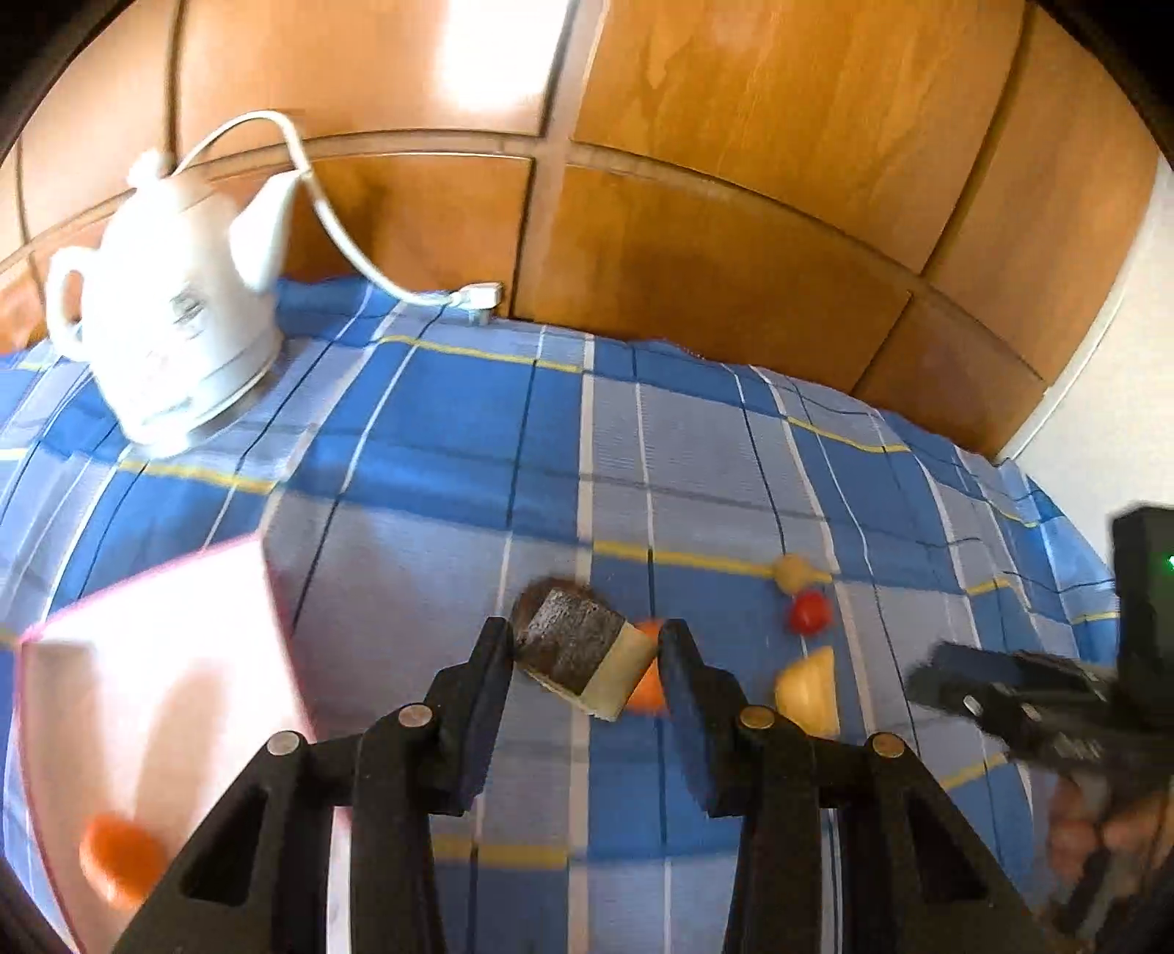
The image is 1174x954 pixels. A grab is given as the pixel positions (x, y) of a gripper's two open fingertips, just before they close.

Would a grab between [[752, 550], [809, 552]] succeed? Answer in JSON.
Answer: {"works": false, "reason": "slips"}

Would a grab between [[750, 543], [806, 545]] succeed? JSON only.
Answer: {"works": false, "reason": "misses"}

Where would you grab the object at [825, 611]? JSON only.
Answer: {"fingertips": [[756, 596], [836, 600]]}

